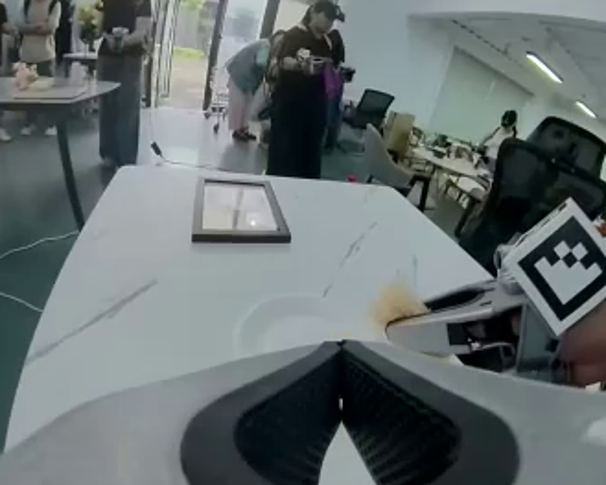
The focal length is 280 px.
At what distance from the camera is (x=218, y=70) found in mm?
3626

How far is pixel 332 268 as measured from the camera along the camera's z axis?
0.43m

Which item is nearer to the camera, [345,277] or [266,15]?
[345,277]

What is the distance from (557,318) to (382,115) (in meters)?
3.88

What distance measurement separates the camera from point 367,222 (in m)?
0.58

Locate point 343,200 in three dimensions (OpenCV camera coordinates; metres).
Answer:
(0.094, -0.099, 0.640)

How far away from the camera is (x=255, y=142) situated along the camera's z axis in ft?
10.74

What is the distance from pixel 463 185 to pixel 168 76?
13.993ft

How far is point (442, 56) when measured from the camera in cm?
391.3

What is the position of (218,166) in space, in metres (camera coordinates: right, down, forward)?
(-0.814, -0.699, 2.558)

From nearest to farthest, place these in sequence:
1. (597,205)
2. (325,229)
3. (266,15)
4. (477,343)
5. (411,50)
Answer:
(477,343) → (325,229) → (597,205) → (266,15) → (411,50)

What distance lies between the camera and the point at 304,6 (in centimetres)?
335.7

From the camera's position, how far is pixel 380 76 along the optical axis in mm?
3955

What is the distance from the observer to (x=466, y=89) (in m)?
4.32

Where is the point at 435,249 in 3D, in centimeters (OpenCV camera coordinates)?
(27.3, 2.0, 53.7)

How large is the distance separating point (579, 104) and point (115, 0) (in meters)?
6.85

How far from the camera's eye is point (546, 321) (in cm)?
14.3

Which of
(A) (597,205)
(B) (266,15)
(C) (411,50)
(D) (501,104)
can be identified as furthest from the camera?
(D) (501,104)

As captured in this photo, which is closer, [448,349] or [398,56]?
[448,349]

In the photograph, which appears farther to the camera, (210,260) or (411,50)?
(411,50)

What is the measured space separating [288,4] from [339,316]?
15.338ft

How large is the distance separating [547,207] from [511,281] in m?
1.13

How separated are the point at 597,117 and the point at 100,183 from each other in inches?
299.07
